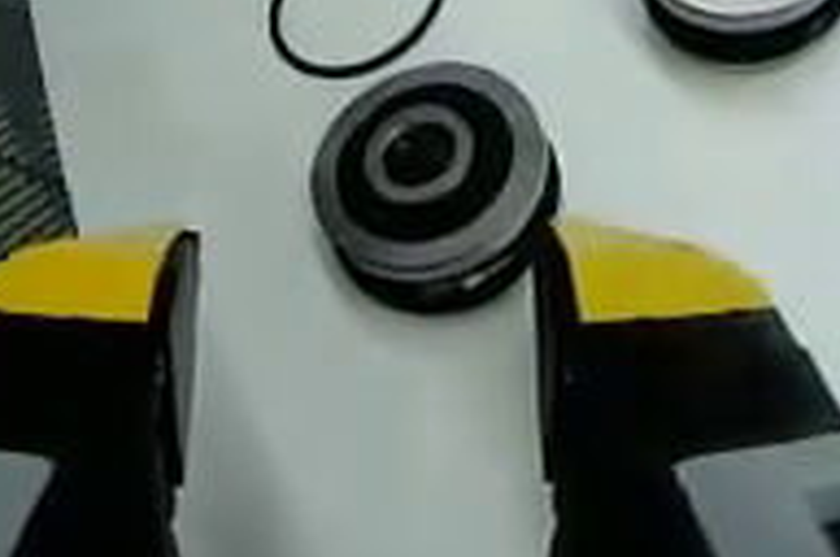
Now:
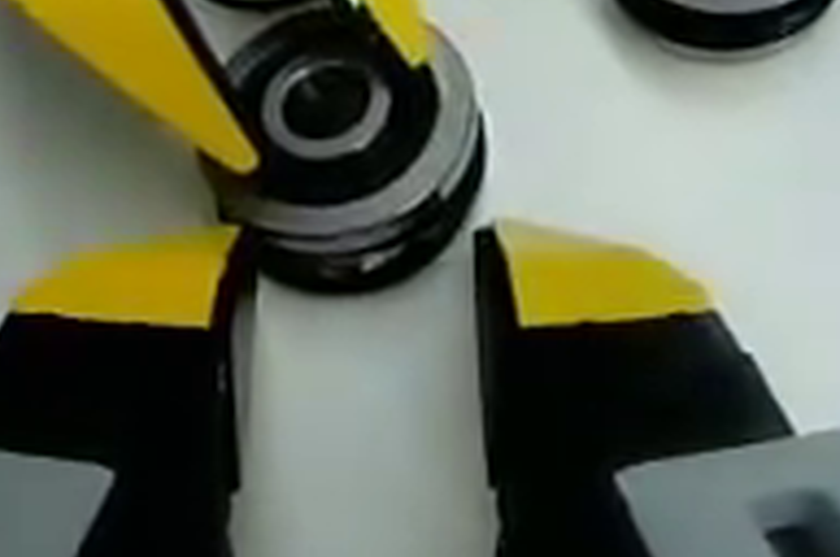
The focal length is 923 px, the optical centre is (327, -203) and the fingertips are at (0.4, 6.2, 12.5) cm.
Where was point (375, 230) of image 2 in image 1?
[473, 257]
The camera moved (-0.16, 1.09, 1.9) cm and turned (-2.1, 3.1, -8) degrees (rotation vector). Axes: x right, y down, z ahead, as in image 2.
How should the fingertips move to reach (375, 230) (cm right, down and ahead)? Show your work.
Match in image 1: (473, 257)
Lens distortion: too large to triangulate
Depth by eye ≈ 11.2 cm
Right of the camera ≈ 0.6 cm
Down from the camera ≈ 5.7 cm
Offset = (right, down, depth) − fingertips = (0.6, 5.7, 11.2) − (0.4, 6.2, 12.5) = (0.2, -0.5, -1.3) cm
Between the fingers? yes
